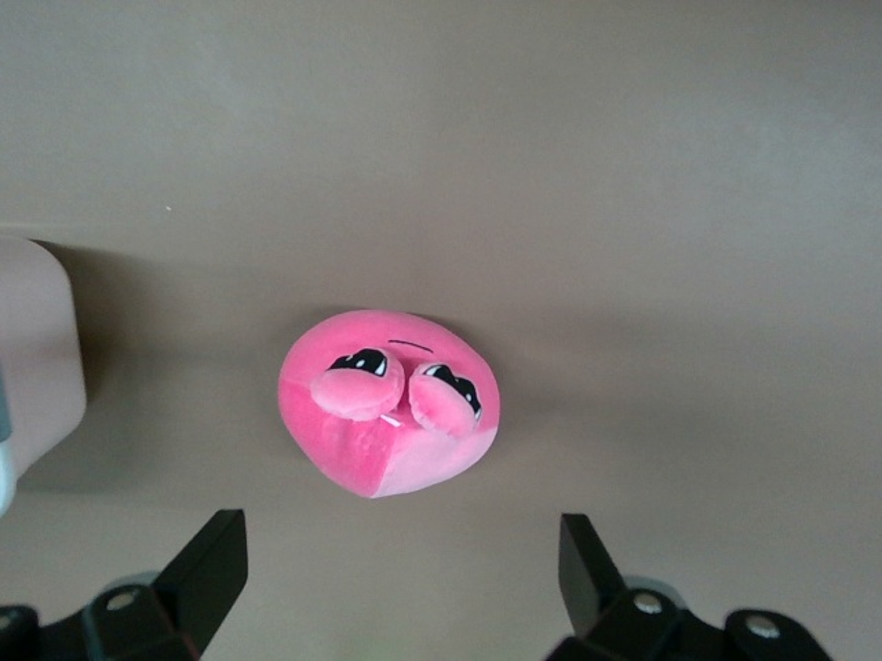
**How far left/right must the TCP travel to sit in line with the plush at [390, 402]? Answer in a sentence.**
With respect to the gripper tips, the lateral displacement of the plush at [390, 402] is 22 millimeters to the left.

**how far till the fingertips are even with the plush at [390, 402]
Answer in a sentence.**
Ignoring sideways offset, the plush at [390, 402] is ahead of the fingertips along the gripper's pointing direction by 177 millimeters.

